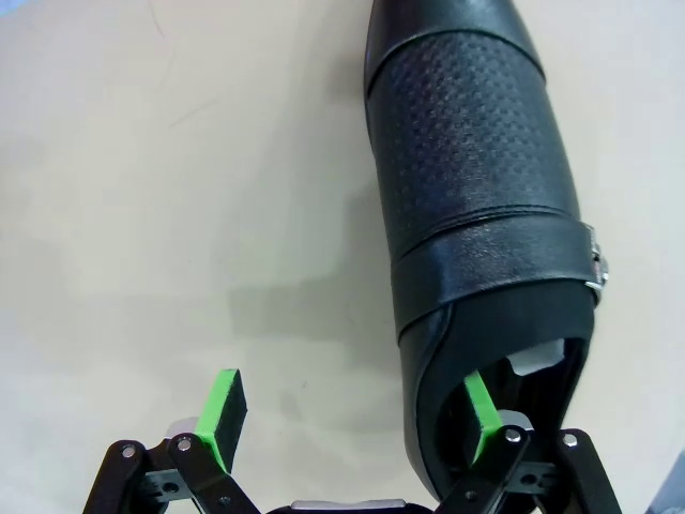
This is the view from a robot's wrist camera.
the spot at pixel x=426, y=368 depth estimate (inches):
4.4
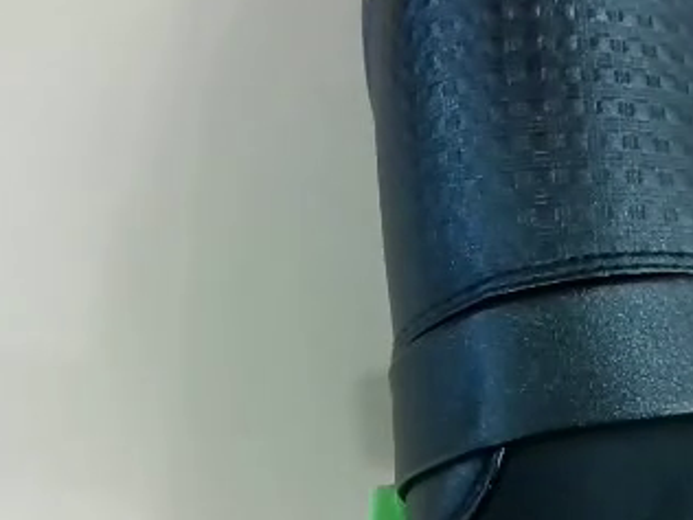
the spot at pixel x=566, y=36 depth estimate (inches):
4.3
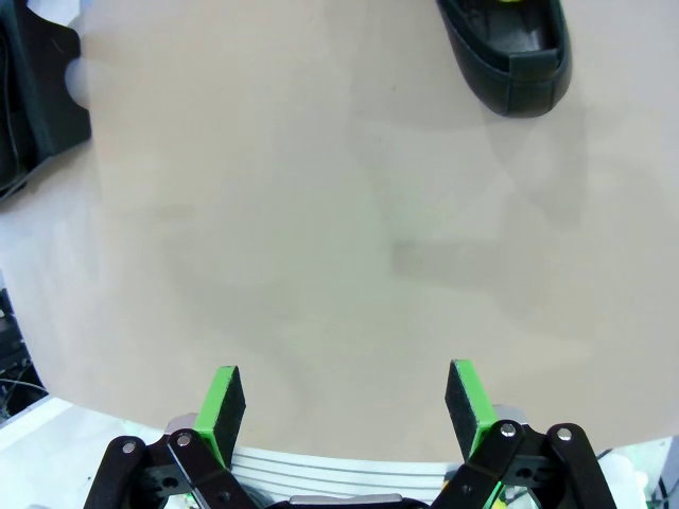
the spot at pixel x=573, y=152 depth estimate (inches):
9.1
